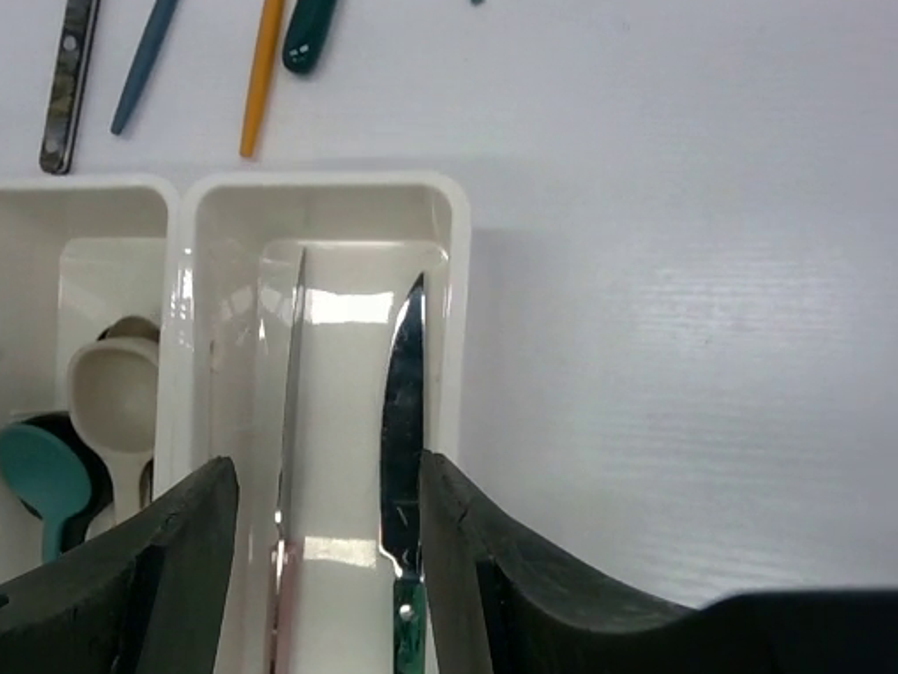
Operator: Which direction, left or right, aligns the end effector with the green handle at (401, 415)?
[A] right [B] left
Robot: A
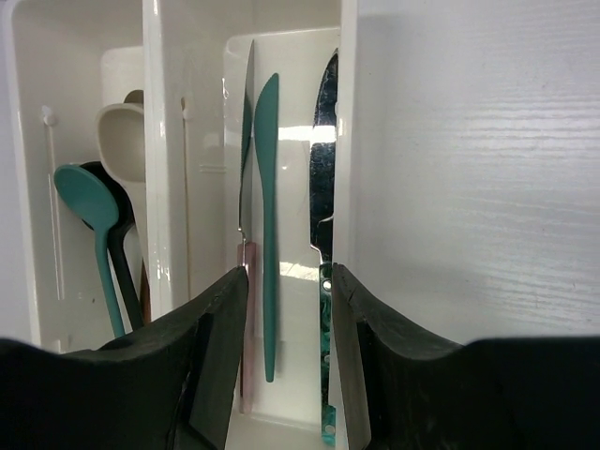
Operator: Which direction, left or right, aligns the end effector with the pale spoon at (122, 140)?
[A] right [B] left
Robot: B
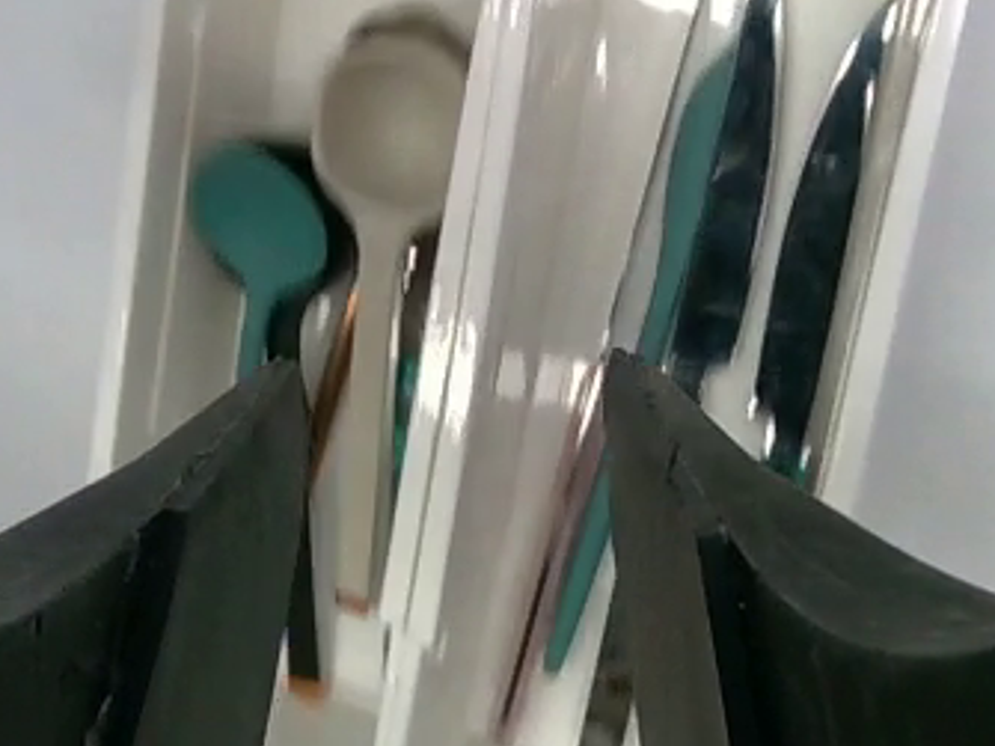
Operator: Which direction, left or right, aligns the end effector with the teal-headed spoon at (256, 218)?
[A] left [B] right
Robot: A
